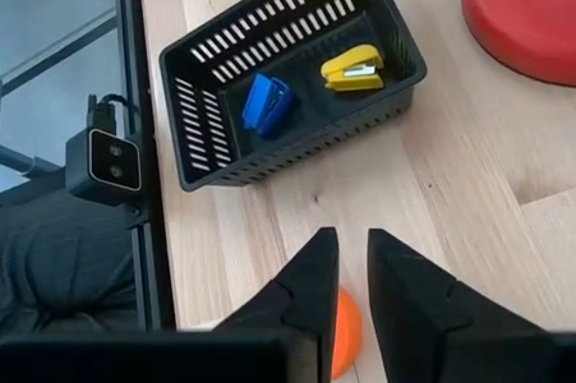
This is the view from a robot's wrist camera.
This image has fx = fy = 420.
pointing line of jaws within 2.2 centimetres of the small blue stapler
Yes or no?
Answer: no
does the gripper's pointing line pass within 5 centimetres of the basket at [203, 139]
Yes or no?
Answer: no
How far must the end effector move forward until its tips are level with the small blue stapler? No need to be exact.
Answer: 19 centimetres
